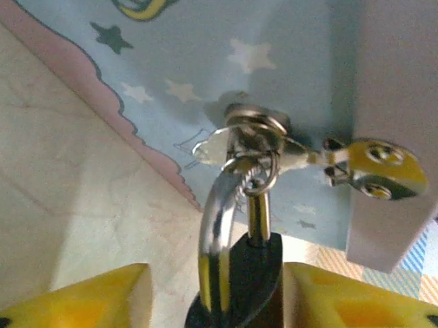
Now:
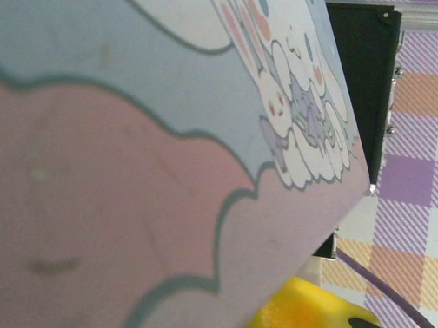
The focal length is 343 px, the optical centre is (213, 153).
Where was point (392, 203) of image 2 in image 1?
out of view
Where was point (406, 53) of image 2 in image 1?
out of view
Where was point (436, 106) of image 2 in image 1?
out of view
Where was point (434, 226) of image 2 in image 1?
out of view
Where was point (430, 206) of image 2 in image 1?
out of view
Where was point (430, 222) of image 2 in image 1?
out of view
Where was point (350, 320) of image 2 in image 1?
on the gripper
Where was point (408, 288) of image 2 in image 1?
out of view
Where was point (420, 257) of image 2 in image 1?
out of view
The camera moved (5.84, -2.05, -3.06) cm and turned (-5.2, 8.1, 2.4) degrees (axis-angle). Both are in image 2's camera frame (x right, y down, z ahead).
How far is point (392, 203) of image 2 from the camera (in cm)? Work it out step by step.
In image 1: out of view, so can't triangulate
Depth ≈ 63.6 cm
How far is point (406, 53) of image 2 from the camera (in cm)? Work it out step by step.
In image 1: out of view, so can't triangulate
Depth ≈ 69.4 cm
